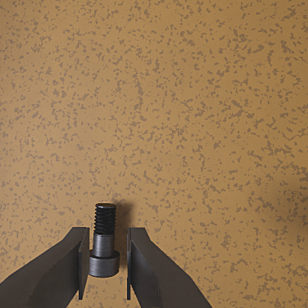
The spot at pixel <26, 5> and the bolt located at <104, 243>: distance? Round it. -> The actual distance between the spot at pixel <26, 5> and the bolt located at <104, 243> is close to 25 cm.
The spot at pixel <100, 238> and the spot at pixel <115, 30>: distance? Round it. -> The actual distance between the spot at pixel <100, 238> and the spot at pixel <115, 30> is close to 20 cm.
The spot at pixel <188, 12> and the spot at pixel <223, 268>: distance? Round it. -> The actual distance between the spot at pixel <188, 12> and the spot at pixel <223, 268> is close to 23 cm.
The spot at pixel <166, 90> and the spot at pixel <235, 202>: distance? Round it. -> The actual distance between the spot at pixel <166, 90> and the spot at pixel <235, 202> is close to 12 cm.
How far away from the viewer does the bolt located at <104, 243> sit? Round it. -> Seen from the camera, the bolt located at <104, 243> lies at a depth of 29 cm.
Estimate the camera's range to the spot at pixel <115, 30>. Round it. -> The spot at pixel <115, 30> is at a depth of 31 cm.
Please tell me the depth of the spot at pixel <188, 12> as seen from the camera. Round it. -> From where the picture was taken, the spot at pixel <188, 12> is about 30 cm away.
